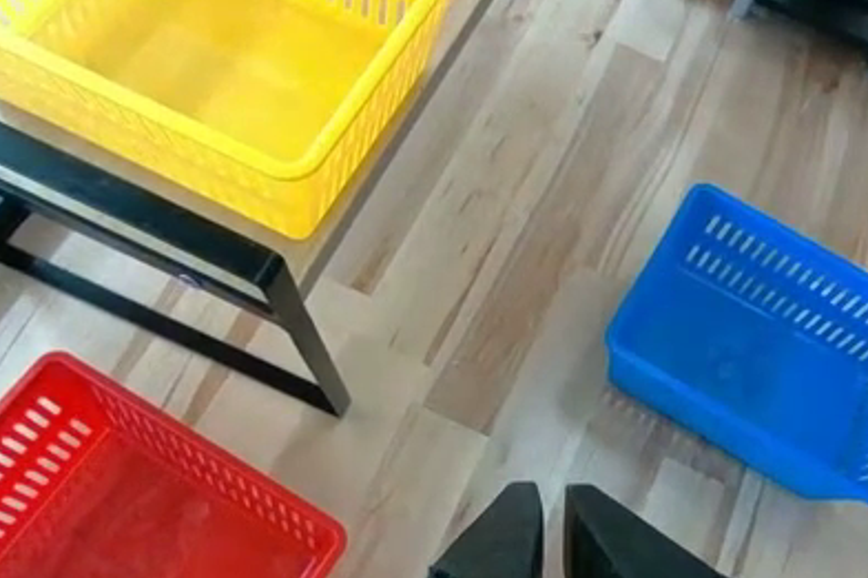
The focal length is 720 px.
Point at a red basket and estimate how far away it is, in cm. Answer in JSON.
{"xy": [91, 539], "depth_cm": 33.1}
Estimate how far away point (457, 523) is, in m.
0.357
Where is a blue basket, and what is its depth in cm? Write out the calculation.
Pixel: (767, 342)
Endpoints: (730, 452), (840, 260)
Span in pixels = sqrt((840 - 730)**2 + (452 - 260)**2) = 221 px
Physical span ~ 11.7 cm
Depth = focal length * physical span / span in pixels = 720 * 11.7 / 221 = 38.1 cm
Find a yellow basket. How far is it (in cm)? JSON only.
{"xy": [231, 85], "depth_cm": 41.5}
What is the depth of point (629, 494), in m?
0.373
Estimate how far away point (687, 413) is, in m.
0.363
